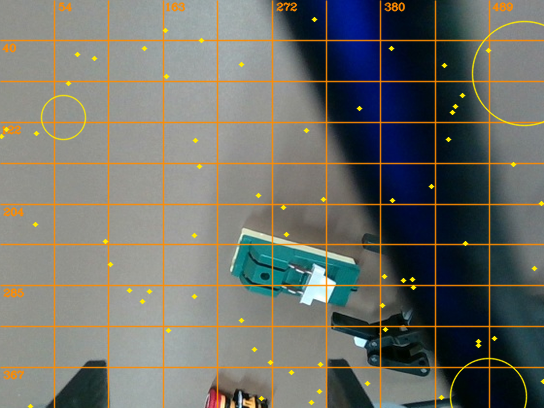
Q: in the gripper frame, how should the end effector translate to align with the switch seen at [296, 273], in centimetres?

Right: 6.4 cm / up: 0.1 cm

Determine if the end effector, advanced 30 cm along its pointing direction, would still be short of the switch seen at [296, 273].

No

